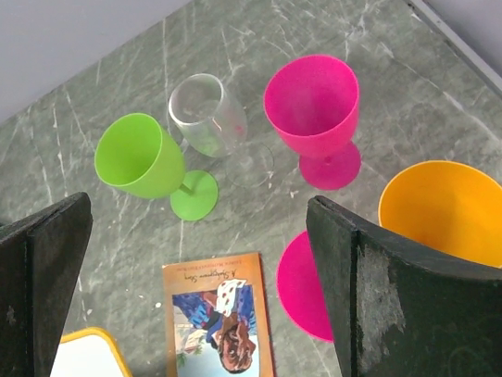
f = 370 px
Prompt: The green goblet lands on which side, left or right, if the image is flipped side-to-side?
(A) right
(B) left
Response: A

Prompt: Suppose something hits the orange book on the side opposite the green goblet. Does the orange book move right or left in the image?
(A) left
(B) right
Response: A

